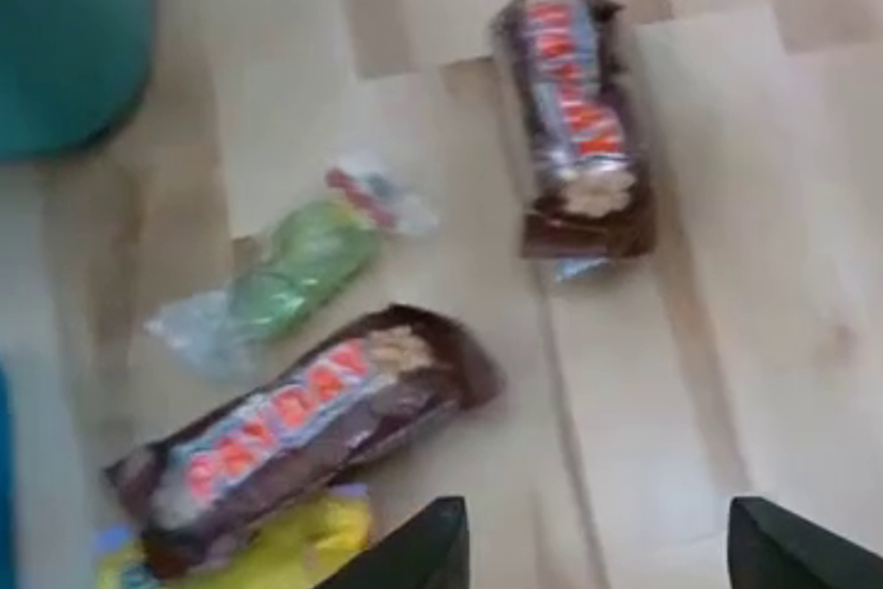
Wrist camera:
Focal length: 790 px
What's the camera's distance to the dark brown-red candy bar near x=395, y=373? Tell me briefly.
About 0.198 m from the camera.
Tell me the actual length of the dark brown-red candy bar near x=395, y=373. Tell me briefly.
0.095 m end to end.
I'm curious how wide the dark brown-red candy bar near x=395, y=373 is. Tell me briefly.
Around 0.030 m across.
